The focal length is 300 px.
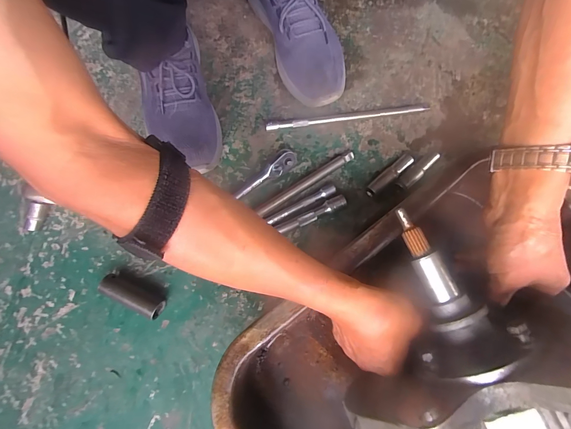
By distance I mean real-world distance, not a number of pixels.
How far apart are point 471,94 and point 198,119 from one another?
41.8cm

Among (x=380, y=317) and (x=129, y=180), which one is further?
(x=380, y=317)

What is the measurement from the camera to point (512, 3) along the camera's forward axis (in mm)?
515

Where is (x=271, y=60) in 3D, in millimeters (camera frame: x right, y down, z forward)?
(-22, -252, 498)

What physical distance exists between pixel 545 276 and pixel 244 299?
0.313 meters

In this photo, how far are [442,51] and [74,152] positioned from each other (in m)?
0.550

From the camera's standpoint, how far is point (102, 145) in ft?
0.568

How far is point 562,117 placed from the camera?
0.225 m

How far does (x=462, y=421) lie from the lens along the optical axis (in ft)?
0.686

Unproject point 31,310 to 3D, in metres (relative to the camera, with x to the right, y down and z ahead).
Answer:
(-0.324, 0.123, 0.388)

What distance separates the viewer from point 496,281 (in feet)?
0.885

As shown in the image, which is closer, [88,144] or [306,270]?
[88,144]

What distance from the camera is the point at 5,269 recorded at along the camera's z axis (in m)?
0.401

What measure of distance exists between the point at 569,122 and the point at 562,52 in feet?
0.164

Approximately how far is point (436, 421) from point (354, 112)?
401 millimetres

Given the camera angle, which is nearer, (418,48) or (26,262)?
(26,262)

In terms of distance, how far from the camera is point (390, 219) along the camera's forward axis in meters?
0.324

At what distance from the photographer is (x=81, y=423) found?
35.4cm

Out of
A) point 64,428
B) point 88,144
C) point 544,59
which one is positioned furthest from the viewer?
point 64,428

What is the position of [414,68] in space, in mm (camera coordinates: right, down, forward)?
(209, -236, 491)

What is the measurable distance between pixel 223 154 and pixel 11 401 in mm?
398

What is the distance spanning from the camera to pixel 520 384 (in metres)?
0.210

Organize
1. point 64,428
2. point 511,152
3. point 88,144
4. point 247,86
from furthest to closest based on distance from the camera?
1. point 247,86
2. point 64,428
3. point 511,152
4. point 88,144
